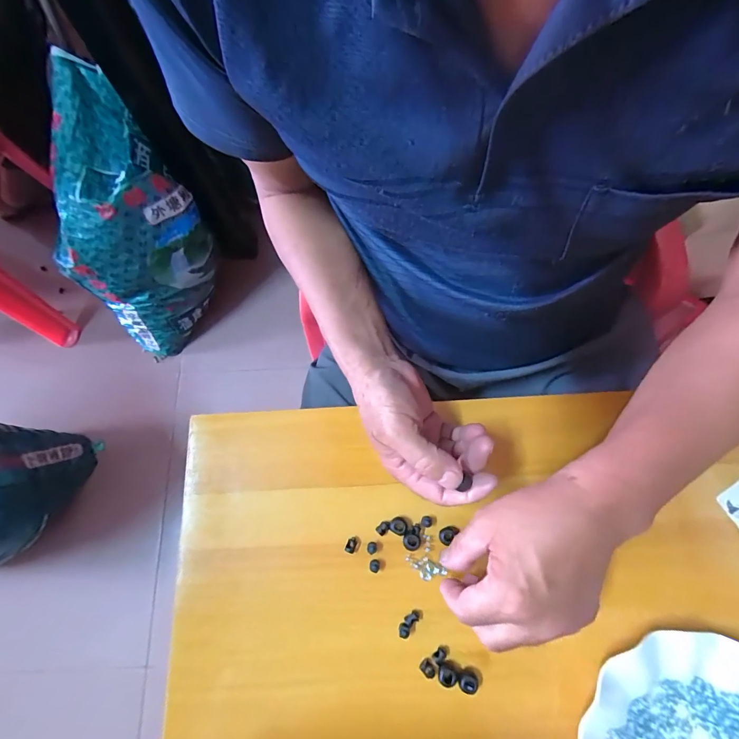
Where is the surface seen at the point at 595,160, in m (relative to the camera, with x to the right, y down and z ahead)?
(0.121, -0.112, 0.201)

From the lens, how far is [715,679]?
29.2 centimetres

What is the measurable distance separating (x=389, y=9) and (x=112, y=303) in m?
0.839

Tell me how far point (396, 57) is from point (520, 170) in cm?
8.7

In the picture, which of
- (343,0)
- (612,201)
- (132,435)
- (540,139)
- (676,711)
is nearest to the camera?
(343,0)

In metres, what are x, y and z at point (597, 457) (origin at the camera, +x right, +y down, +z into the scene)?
(0.153, 0.059, 0.252)

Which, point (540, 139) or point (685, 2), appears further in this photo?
point (540, 139)

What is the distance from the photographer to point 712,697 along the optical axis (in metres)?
0.289

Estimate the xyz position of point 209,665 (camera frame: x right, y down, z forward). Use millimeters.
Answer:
(-129, 240, 303)

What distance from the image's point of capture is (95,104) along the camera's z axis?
0.662 metres

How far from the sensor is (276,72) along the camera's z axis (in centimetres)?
19.1

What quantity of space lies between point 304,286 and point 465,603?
0.288 meters

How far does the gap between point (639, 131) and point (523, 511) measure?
22.7 centimetres

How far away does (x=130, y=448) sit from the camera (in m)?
0.901

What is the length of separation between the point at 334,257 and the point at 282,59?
176 millimetres

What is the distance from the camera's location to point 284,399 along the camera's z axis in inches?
41.06

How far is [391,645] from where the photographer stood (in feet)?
1.009

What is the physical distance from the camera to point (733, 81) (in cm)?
15.9

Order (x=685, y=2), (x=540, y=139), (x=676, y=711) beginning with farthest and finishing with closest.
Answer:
(x=676, y=711) → (x=540, y=139) → (x=685, y=2)

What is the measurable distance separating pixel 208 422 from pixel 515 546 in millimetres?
289

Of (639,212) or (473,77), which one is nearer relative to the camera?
(473,77)

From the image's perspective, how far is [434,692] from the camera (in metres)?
0.296

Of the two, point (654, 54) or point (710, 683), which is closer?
point (654, 54)
